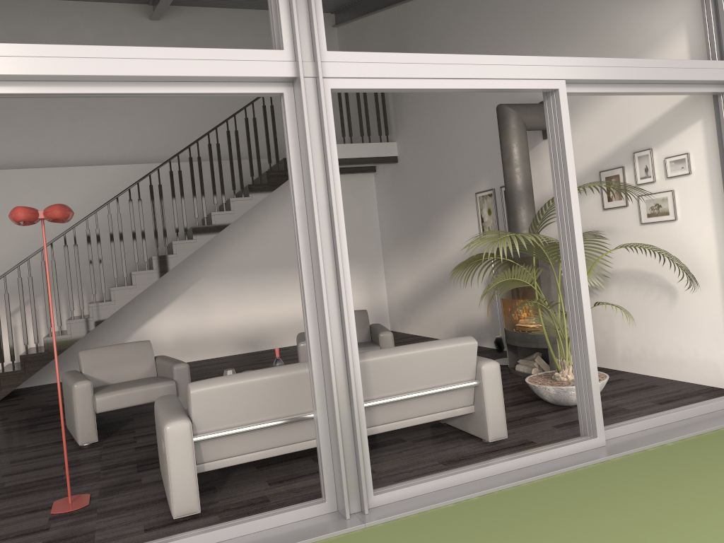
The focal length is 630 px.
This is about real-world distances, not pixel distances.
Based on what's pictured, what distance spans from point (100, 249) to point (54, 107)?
314cm

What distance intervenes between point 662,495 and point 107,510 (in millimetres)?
2970

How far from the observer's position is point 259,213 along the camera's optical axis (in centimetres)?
987

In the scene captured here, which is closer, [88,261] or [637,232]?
[637,232]

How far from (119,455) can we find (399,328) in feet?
19.8

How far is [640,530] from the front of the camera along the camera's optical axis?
2683 mm

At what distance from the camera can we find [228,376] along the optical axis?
3466 millimetres

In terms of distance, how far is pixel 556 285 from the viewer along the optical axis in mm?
5662

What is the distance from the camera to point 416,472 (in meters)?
3.67

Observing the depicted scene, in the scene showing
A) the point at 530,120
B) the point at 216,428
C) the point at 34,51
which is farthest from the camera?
the point at 530,120

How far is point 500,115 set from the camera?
6012 millimetres

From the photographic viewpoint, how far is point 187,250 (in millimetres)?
8483

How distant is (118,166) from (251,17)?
12.4 feet

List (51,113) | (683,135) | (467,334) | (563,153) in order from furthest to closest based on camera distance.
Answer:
1. (51,113)
2. (467,334)
3. (683,135)
4. (563,153)

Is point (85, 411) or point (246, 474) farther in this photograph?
point (85, 411)

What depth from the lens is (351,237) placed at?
34.2 ft

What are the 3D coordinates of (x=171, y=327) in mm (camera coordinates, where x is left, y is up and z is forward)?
(2827, -1183, 9297)

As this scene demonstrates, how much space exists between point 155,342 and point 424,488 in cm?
681

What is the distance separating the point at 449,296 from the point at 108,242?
4.94 meters

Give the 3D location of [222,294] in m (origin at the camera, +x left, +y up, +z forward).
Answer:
(2.14, -0.72, 9.60)

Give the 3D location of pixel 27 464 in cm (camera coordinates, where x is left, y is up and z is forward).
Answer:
(253, -164, 473)

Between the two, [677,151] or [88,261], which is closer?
[677,151]

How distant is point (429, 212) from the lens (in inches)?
351
